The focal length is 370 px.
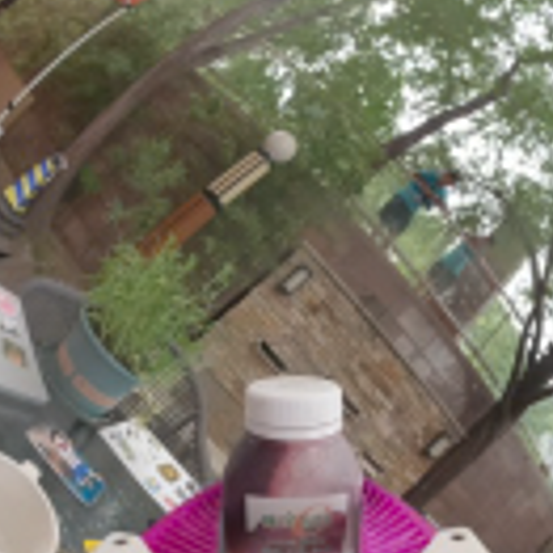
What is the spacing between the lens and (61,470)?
0.34 m

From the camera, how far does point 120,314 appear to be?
19.26 inches

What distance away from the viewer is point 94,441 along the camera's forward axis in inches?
18.20

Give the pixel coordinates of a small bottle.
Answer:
[289,512]

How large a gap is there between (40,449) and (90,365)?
0.15 m

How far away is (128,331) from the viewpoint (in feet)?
1.61

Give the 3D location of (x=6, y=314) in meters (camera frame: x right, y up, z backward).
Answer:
(-0.406, -0.037, -0.439)

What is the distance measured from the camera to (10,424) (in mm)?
321

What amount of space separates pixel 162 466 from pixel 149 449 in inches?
1.52

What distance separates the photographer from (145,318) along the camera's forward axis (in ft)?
1.64

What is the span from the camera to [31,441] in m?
0.34

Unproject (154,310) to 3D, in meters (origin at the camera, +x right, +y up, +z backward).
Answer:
(-0.175, -0.044, -0.504)

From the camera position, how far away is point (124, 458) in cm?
49.5

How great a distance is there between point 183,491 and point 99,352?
0.30m

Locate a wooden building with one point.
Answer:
[369,310]

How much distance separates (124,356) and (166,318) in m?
0.08
